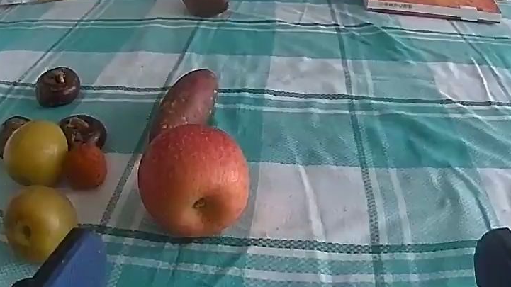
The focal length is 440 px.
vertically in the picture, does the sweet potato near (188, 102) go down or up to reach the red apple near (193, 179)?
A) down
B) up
A)
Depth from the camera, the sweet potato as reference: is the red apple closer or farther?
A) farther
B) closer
B)
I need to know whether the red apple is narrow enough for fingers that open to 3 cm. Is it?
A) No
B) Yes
A)
